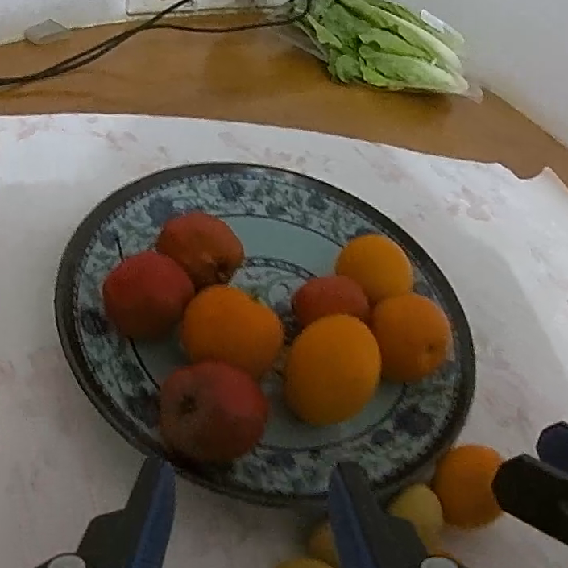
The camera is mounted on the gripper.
[INFO] the red fruit located at column 149, row 289 real width: 3.1 centimeters
[INFO] nearest pick (the red fruit located at column 149, row 289, the blue patterned plate): the red fruit
